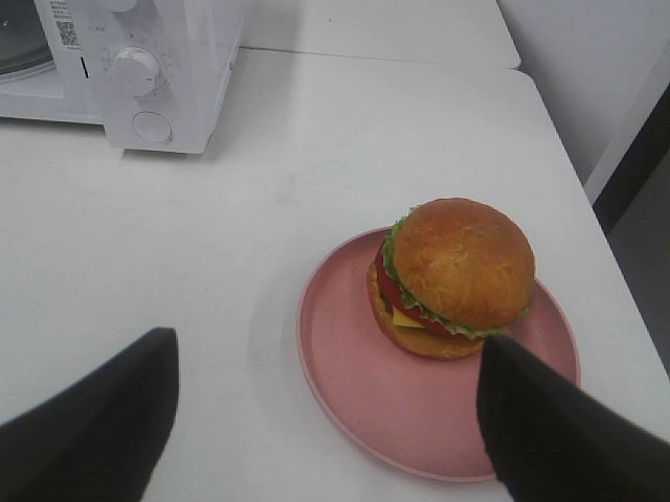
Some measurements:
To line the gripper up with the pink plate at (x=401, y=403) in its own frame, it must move 159 millimeters down.
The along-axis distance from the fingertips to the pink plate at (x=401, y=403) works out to 184 millimeters.
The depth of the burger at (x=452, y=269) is 327 millimeters.
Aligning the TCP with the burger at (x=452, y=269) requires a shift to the right.
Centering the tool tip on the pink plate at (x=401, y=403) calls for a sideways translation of 47 millimeters to the right.
